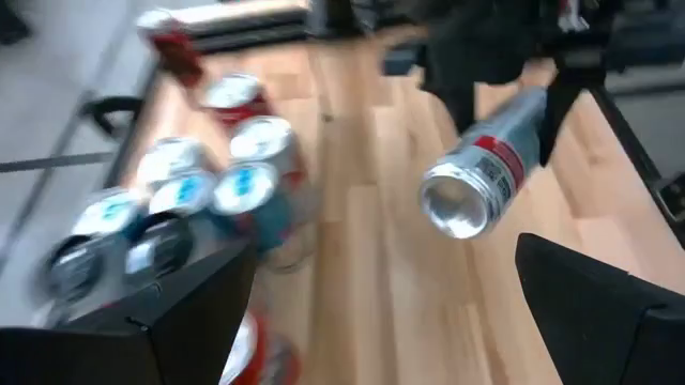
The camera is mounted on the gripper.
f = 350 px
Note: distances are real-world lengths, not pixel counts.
Quick check: how far is the spot at pixel [273, 341] from the spot at pixel [536, 355]? No need to be exact. 0.26 m.
is the spot at pixel [536, 355] further away than 0.5 m from cam
Write 1 for yes and 0 for no. 0
Along the viewing direction, how far away is the spot at pixel [537, 350]? No need to be exact. 0.34 m.
Compare the depth of the spot at pixel [215, 306] and the spot at pixel [66, 268]; which is closer to the camera? The spot at pixel [215, 306].
